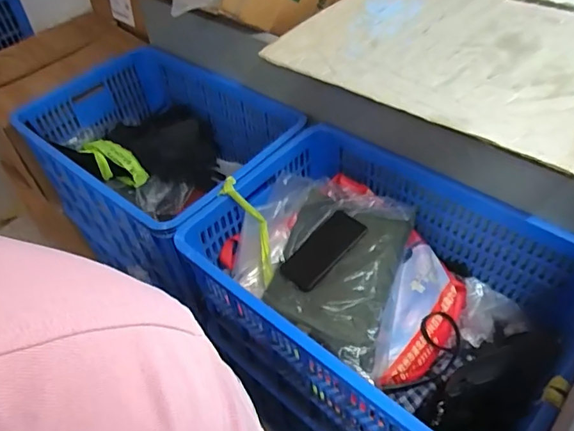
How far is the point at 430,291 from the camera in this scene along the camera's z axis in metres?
0.883

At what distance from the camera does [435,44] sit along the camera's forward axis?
2.936ft

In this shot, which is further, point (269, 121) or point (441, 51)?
point (269, 121)

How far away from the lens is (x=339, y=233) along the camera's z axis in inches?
35.82

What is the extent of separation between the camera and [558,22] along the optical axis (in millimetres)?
911

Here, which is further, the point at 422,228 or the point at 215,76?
the point at 215,76

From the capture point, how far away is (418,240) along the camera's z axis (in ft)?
3.063

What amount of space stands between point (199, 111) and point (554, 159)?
0.856m

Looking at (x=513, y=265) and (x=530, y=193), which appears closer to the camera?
(x=530, y=193)

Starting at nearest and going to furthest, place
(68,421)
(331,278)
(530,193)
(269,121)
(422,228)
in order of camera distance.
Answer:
(68,421) → (530,193) → (331,278) → (422,228) → (269,121)

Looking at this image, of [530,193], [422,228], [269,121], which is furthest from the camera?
[269,121]

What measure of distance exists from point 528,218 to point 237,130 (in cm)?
71.2

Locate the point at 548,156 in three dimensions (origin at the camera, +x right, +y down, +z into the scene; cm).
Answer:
(36.0, -8.1, 67.3)

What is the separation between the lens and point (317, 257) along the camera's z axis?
892mm

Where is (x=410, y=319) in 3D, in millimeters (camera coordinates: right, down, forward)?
(217, 182, 859)

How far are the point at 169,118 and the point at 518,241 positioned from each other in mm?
875

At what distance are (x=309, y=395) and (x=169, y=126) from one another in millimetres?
765

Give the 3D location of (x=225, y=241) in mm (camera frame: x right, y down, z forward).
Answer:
(-116, 48, 918)

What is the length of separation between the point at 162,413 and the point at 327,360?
1.718 ft

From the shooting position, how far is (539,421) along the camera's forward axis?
580 mm

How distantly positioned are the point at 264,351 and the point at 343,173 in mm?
399

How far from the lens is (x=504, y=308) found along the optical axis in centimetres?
91.9

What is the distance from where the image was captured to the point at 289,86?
0.973 meters
